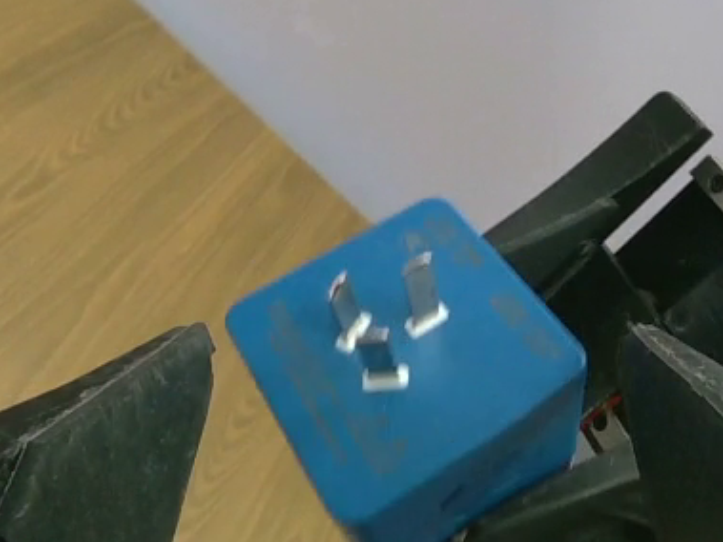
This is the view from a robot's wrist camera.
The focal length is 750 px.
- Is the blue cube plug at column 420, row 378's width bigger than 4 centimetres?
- yep
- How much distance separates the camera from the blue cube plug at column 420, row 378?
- approx. 5.8 inches
